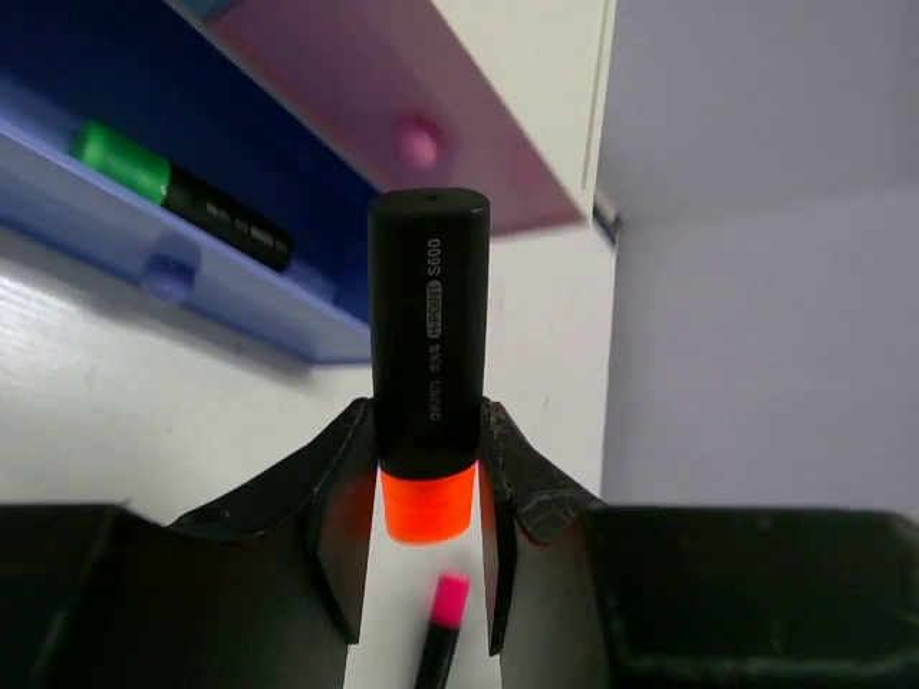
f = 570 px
How deep is the pink drawer at <345, 86> relative to the fingertips, in the gripper's pointing direction in m? Just the number.
Answer: 0.122
left/right distance from the fingertips to the open blue drawer at <273, 309>
Report lengths in m.
Answer: 0.071 to the left
What side-to-side motion aligns the claw with the orange marker at <428, 316> in m?
Answer: 0.001 to the right
does the gripper need to shift right to line up with the green marker at <170, 187>
Reply YES or NO.
Answer: NO.
What lateral offset separates the pink drawer at <345, 86> from the gripper's fingertips in m?
Answer: 0.033 to the left
Would the open blue drawer at <273, 309> remain out ahead of the end effector after it moves 0.03 metres forward? Reply YES or NO.
Answer: YES.
